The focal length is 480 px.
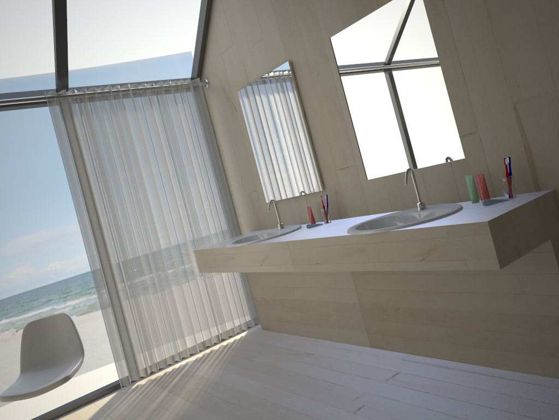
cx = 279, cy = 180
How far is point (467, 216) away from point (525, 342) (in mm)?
686

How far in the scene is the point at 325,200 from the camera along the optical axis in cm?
316

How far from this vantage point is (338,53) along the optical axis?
282 centimetres

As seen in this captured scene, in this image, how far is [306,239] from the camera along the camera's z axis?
253 cm

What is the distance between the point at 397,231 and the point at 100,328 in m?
12.4

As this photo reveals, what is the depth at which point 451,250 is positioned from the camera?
1846 millimetres

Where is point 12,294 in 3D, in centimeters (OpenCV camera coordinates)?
(-658, 279, 1191)

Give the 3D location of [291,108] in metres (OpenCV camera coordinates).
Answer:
(0.08, -0.48, 3.21)

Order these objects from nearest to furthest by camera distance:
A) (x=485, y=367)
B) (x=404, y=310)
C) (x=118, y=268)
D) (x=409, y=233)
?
(x=409, y=233) < (x=485, y=367) < (x=404, y=310) < (x=118, y=268)

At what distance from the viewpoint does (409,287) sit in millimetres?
2572

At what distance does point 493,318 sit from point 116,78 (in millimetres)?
13048

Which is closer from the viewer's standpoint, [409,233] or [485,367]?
[409,233]

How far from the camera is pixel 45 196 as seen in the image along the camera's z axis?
41.1 ft

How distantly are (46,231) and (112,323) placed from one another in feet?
34.0

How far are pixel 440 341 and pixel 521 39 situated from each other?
149 centimetres

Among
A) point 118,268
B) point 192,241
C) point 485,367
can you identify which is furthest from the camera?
point 192,241

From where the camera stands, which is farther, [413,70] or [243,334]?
[243,334]

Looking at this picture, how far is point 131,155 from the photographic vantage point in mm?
3591

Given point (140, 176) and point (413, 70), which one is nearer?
point (413, 70)

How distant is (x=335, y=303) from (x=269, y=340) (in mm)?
750

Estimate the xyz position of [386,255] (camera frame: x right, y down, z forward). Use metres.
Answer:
(0.47, 0.32, 2.11)

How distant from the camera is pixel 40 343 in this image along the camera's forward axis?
2888mm

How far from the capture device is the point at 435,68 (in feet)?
7.68
